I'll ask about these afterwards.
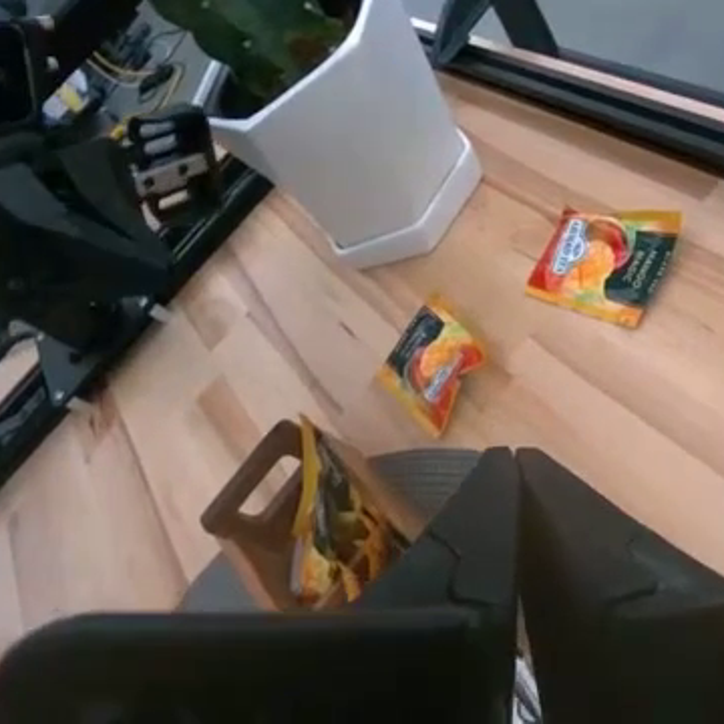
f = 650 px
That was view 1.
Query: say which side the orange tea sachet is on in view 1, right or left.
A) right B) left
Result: A
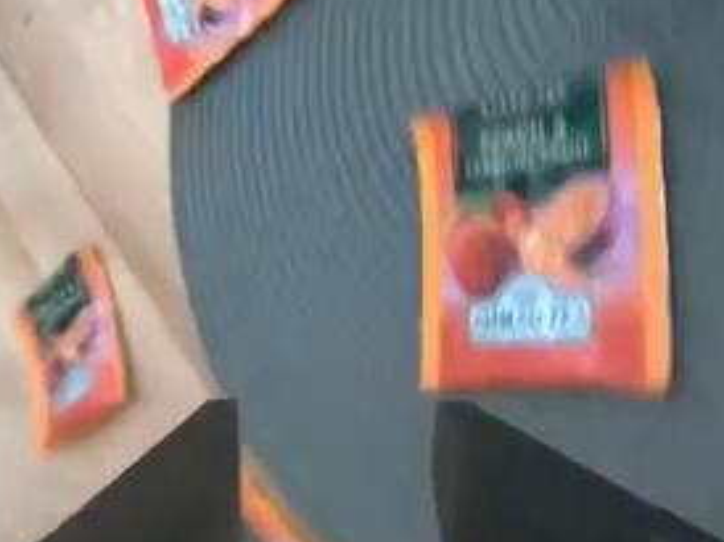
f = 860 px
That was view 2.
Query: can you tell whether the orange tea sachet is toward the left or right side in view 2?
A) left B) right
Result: B
